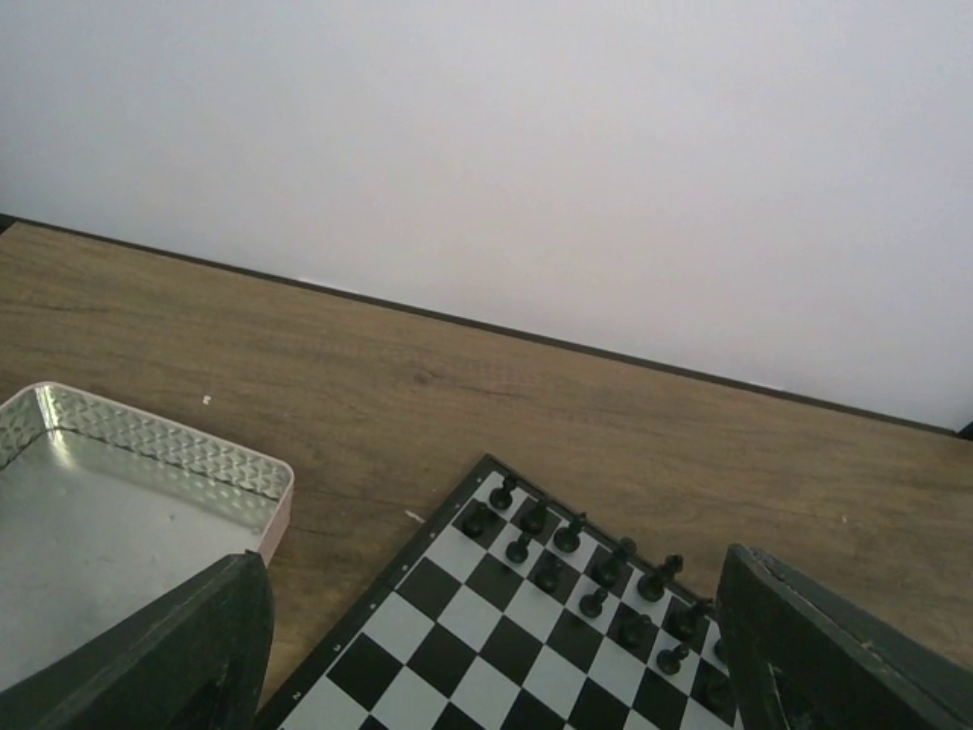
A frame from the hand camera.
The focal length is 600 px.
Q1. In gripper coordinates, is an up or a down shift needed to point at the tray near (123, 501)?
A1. To aim directly at the tray near (123, 501), the end effector must shift, in its own frame, down.

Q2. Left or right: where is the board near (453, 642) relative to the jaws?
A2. With respect to the fingers, the board is located on the left.

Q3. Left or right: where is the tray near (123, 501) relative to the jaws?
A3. With respect to the fingers, the tray near (123, 501) is located on the left.

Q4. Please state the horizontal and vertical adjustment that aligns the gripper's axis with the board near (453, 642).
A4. Aligning the claw with the board near (453, 642) in the gripper frame takes 2 centimetres to the left and 23 centimetres down.

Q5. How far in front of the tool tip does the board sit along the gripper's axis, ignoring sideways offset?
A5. The gripper's remaining advance to be level with the board is 18 centimetres.

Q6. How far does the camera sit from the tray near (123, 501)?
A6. The tray near (123, 501) lies at roughly 37 centimetres from the camera.

